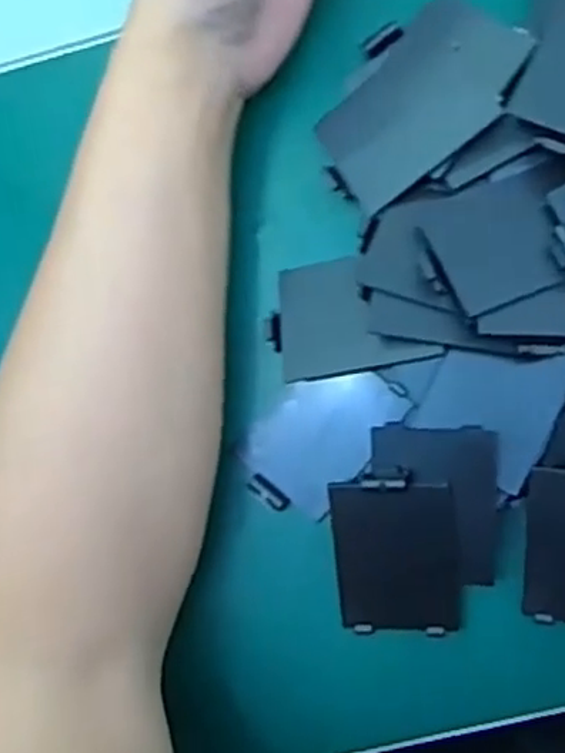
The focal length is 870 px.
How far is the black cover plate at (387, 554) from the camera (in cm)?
32.2
